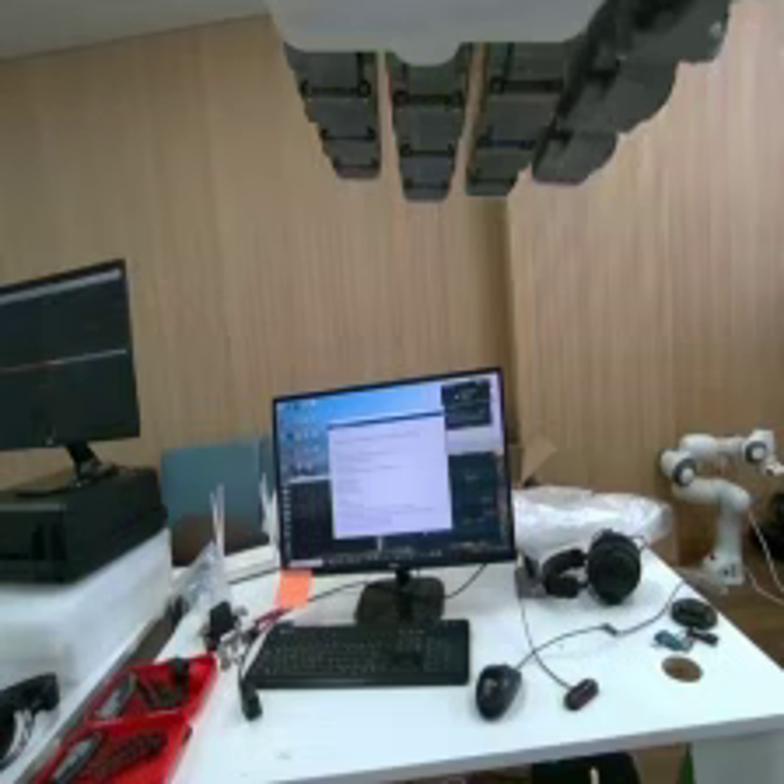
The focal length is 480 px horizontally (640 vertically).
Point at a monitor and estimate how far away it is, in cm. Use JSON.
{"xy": [397, 477], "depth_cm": 110.0}
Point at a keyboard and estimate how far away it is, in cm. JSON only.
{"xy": [386, 656], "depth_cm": 94.1}
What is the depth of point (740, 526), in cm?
245.6
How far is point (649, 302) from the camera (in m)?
2.553
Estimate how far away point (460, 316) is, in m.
2.784
